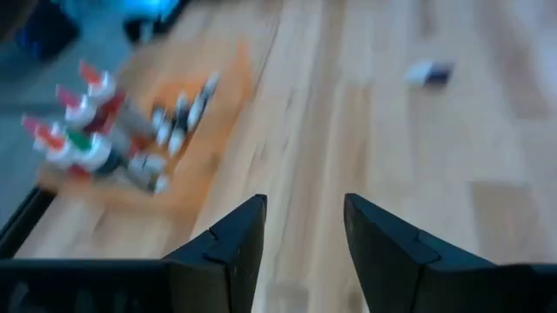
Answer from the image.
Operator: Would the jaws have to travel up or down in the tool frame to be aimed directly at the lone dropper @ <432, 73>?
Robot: up
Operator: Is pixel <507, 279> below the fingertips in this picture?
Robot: yep
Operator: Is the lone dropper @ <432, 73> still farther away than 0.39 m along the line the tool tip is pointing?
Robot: nope
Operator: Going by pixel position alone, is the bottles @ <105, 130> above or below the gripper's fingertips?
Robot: above
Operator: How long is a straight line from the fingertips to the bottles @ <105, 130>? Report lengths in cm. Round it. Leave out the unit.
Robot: 31
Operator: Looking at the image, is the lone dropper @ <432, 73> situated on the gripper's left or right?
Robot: right
